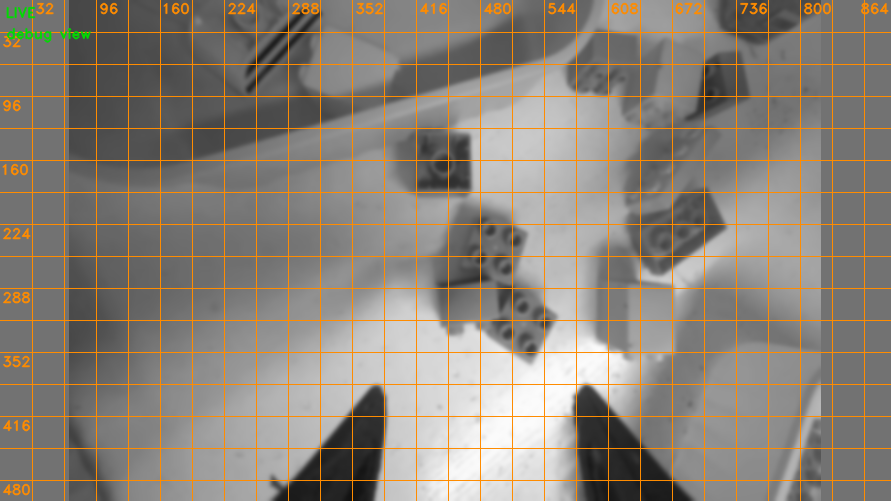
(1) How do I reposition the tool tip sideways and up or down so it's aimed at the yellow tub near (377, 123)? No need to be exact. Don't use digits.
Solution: Left: four centimetres, then up: seven centimetres
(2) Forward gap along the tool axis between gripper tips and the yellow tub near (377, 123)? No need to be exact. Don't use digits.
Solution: Seven centimetres
